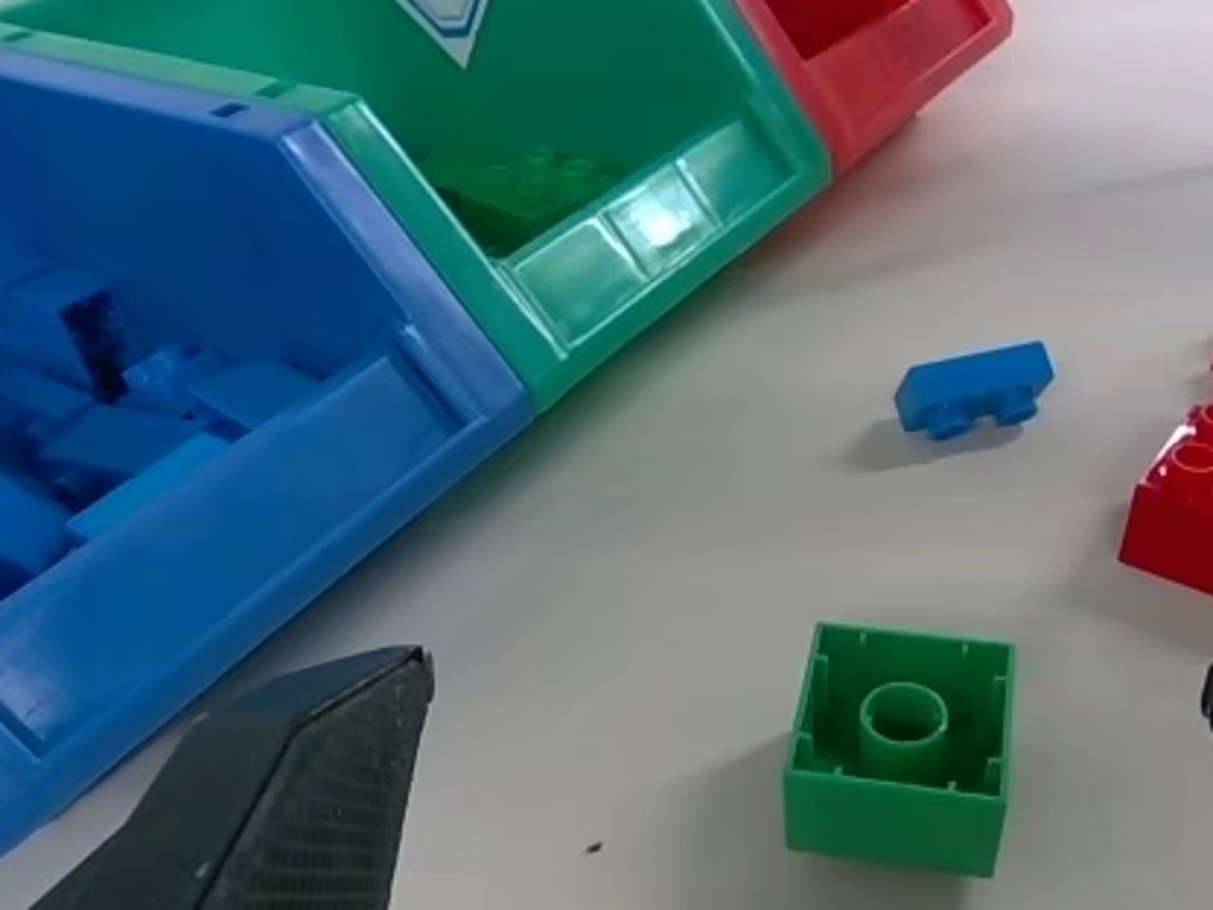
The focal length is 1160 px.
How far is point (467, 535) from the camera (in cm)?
24.7
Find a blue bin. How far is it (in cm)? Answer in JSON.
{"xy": [141, 368], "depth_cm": 26.2}
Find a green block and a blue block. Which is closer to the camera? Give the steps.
Green block: at (899, 751), depth ≈ 17.1 cm
Blue block: at (946, 398), depth ≈ 25.1 cm
Depths: 17.1 < 25.1
Answer: green block
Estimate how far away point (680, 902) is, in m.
0.18
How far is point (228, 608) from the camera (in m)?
0.19
